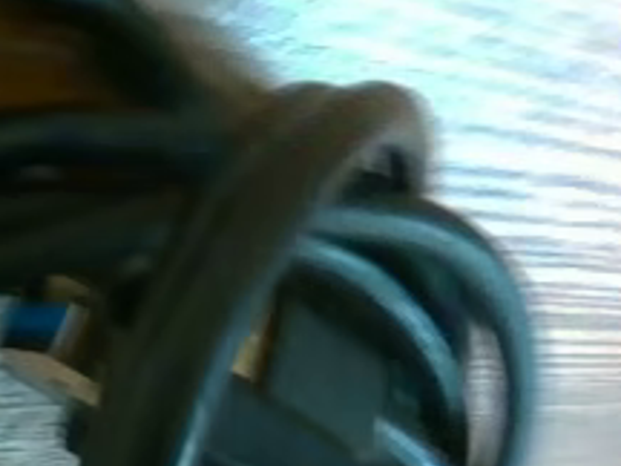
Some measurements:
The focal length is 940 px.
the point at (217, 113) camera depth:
4.0 inches
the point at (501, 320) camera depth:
4.9 inches
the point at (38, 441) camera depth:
4.3 inches
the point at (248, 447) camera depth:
3.5 inches
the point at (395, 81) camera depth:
4.7 inches
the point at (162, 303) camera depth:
3.0 inches
